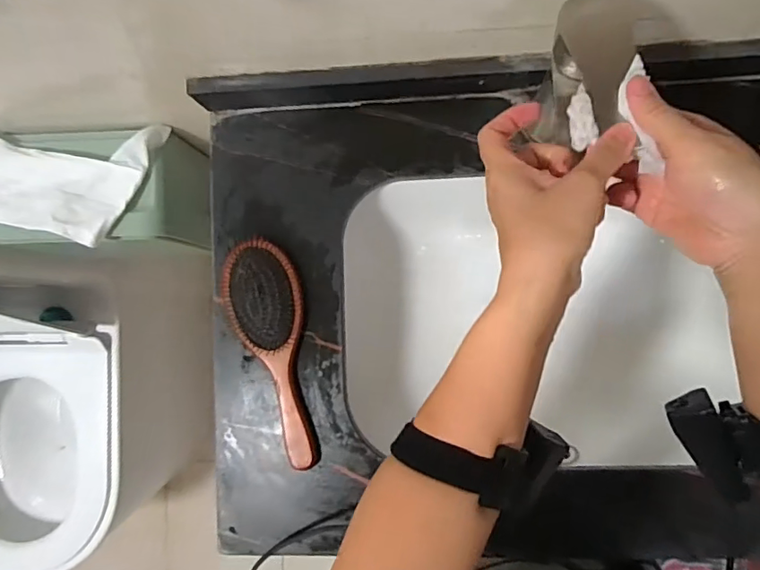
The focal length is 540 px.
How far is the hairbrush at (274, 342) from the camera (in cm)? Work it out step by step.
Edges: (232, 247), (318, 463)
Actual size across the view ≈ 23.1 cm
Size in the image = √((318 − 232)² + (463 − 247)²) = 232 px
Distance from the camera = focal length × actual size ÷ size in the image = 540 × 23.1 ÷ 232 = 53.8 cm
